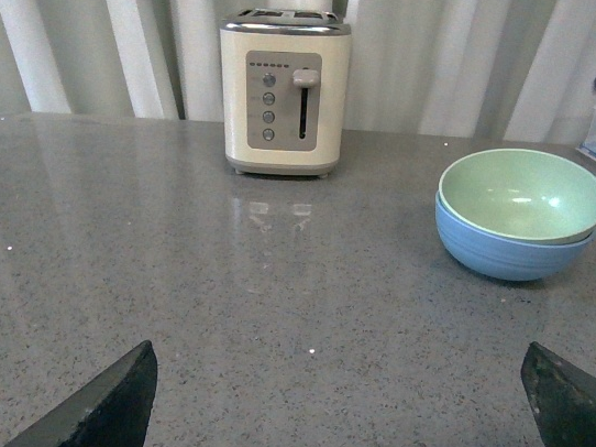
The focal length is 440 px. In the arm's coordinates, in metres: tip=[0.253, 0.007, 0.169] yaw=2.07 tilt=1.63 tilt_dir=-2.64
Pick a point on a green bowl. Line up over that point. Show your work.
Green bowl: pixel (522, 195)
Going straight down, the gripper lands: below the image
Gap right in the image ≈ 0.221 m
Gap up in the image ≈ 0.337 m
Image right, in the arm's axes = (cos(yaw), sin(yaw)) = (cos(2.07), sin(2.07)) = (-0.479, 0.878)
Image up, in the arm's axes = (-sin(yaw), cos(yaw)) = (-0.878, -0.479)
Move = gap right × image right + gap up × image up = 0.221 × (-0.479, 0.878) + 0.337 × (-0.878, -0.479) = (-0.402, 0.033) m
Goal = tip + move = (0.253, 0.007) + (-0.402, 0.033) = (-0.149, 0.040) m
Distance to move = √((-0.402)² + 0.033²) = 0.403 m
Already lined up (within 0.02 m)? 0.403 ≥ 0.02, so no
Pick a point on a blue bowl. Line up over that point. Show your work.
Blue bowl: pixel (500, 258)
Going straight down, the gripper lands: below the image
Gap right in the image ≈ 0.159 m
Gap up in the image ≈ 0.233 m
Image right, in the arm's axes = (cos(yaw), sin(yaw)) = (cos(2.07), sin(2.07)) = (-0.479, 0.878)
Image up, in the arm's axes = (-sin(yaw), cos(yaw)) = (-0.878, -0.479)
Move = gap right × image right + gap up × image up = 0.159 × (-0.479, 0.878) + 0.233 × (-0.878, -0.479) = (-0.281, 0.028) m
Goal = tip + move = (0.253, 0.007) + (-0.281, 0.028) = (-0.028, 0.035) m
Distance to move = √((-0.281)² + 0.028²) = 0.282 m
Already lined up (within 0.02 m)? 0.282 ≥ 0.02, so no
